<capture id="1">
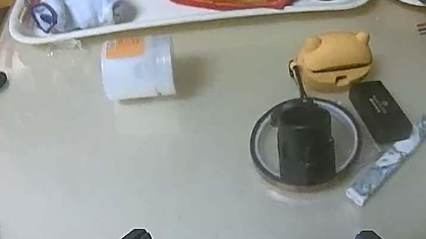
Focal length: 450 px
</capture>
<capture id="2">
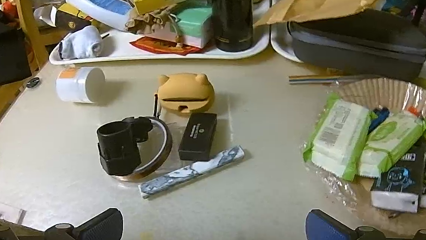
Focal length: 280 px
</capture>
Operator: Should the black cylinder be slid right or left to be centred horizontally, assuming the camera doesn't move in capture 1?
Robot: left
